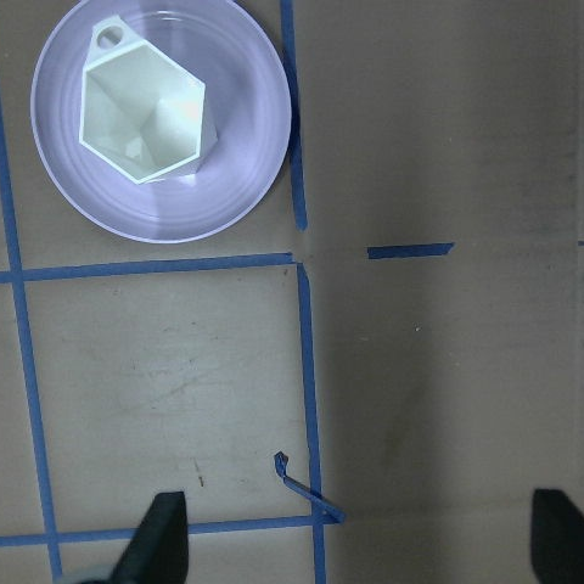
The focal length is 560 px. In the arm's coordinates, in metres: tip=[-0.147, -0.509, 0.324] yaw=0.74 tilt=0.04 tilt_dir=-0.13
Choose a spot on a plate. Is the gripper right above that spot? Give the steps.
Plate: at (211, 37)
Going straight down, the gripper lands at: (322, 307)
Offset right in the picture: about -0.086 m
Offset up in the picture: about 0.220 m
Picture right, in the arm's axes = (cos(yaw), sin(yaw)) = (cos(0.74), sin(0.74)) = (0.738, 0.674)
Picture up, in the arm's axes = (-sin(yaw), cos(yaw)) = (-0.674, 0.738)
Move = offset right * picture right + offset up * picture up = -0.086 * (0.738, 0.674) + 0.220 * (-0.674, 0.738) = (-0.212, 0.104) m
Target = tip + move = (-0.147, -0.509) + (-0.212, 0.104) = (-0.359, -0.405) m
Distance to move = sqrt((-0.212)^2 + 0.104^2) = 0.236 m
Lined up (within 0.02 m)? 0.236 >= 0.02, so no
